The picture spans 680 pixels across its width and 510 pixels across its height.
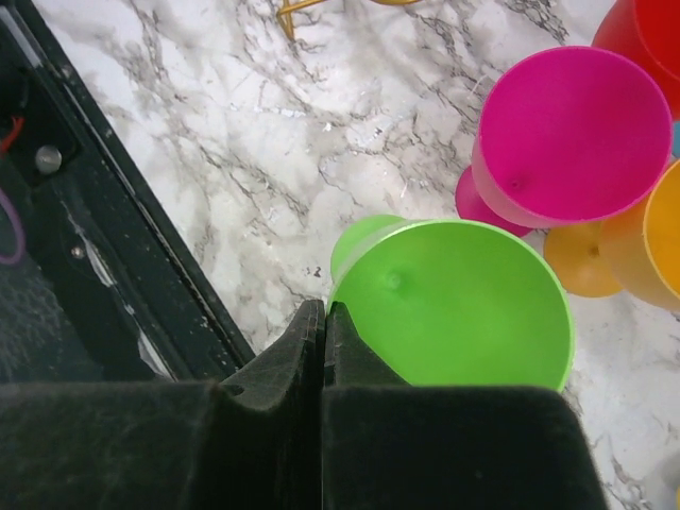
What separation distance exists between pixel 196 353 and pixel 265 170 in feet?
0.613

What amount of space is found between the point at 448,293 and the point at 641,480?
0.957 ft

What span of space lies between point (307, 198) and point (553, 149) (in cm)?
20.8

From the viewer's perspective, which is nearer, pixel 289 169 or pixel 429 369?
pixel 429 369

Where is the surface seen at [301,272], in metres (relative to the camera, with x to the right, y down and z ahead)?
(-0.038, 0.013, 0.383)

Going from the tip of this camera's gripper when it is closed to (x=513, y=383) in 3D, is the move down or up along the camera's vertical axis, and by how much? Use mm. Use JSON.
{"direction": "down", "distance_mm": 27}

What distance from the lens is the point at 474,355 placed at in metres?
0.173

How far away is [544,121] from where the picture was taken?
0.776 ft

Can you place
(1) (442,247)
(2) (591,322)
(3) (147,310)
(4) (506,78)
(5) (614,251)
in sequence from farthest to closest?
(3) (147,310), (2) (591,322), (5) (614,251), (4) (506,78), (1) (442,247)

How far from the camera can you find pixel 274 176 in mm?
389

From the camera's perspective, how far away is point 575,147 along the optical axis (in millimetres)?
238

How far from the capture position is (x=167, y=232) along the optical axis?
411 millimetres

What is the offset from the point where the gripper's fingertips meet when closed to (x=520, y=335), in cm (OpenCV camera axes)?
(7.3, 1.0, 0.8)

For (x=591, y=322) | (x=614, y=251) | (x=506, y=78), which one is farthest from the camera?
(x=591, y=322)

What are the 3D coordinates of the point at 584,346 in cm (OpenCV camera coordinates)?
(19.9, 7.3, 33.9)

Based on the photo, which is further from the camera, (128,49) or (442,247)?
(128,49)

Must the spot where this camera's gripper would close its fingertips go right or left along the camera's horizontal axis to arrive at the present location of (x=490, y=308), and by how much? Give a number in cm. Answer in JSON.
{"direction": "right", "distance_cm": 6.6}

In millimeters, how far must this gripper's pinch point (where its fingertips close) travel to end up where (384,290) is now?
54

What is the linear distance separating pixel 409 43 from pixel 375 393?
1.307 feet

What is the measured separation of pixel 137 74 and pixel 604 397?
523mm

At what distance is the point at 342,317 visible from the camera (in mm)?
123

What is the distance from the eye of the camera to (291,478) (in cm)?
6.3

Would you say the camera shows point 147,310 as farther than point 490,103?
Yes

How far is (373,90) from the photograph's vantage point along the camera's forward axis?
375 millimetres

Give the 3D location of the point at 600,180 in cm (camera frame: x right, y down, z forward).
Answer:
(13.8, -4.2, 22.1)

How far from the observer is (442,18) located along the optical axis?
0.366m

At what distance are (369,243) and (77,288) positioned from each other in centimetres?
40.1
